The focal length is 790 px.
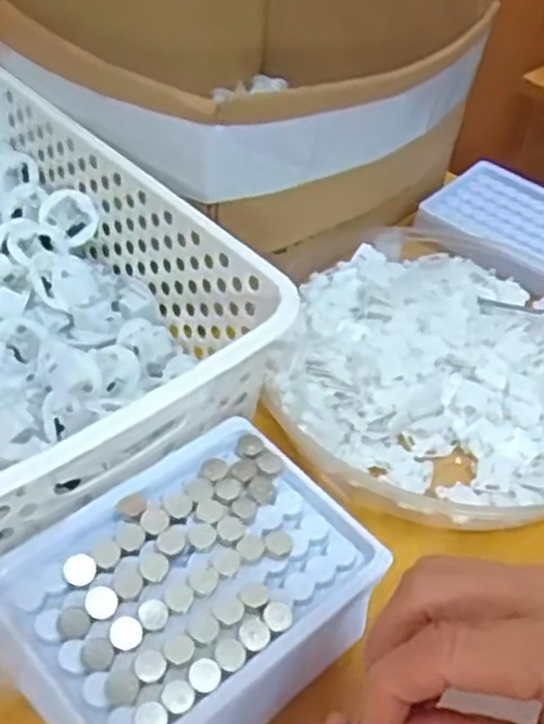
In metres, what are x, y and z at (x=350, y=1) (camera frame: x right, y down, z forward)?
(0.058, -0.265, 0.598)

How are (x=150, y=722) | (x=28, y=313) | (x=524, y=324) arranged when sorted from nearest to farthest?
(x=150, y=722) < (x=28, y=313) < (x=524, y=324)

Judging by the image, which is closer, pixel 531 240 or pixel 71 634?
pixel 71 634

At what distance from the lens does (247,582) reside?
0.300 m

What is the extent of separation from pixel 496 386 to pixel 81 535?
0.263m

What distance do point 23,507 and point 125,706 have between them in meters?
0.087

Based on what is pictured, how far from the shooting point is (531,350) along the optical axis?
0.483 m

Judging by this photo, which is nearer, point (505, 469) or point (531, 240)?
point (505, 469)

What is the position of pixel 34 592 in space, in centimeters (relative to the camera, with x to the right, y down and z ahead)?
(-8.9, 8.7, 29.4)

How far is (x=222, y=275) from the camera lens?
398mm

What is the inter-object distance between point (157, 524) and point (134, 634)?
0.151 ft

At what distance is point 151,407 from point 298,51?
438mm

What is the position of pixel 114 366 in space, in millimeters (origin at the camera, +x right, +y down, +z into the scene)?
(-80, 3, 406)

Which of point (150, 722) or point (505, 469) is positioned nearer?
point (150, 722)

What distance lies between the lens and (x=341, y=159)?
1.525 feet

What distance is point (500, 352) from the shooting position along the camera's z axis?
0.479 meters

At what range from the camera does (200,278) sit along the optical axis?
1.363ft

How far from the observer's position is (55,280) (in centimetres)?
43.4

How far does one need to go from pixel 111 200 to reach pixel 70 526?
209 mm

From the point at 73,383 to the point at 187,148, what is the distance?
0.465ft

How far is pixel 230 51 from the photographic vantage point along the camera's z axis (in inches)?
26.16

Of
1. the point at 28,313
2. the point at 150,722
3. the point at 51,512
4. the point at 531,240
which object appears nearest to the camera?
the point at 150,722

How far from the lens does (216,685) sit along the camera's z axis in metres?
0.270
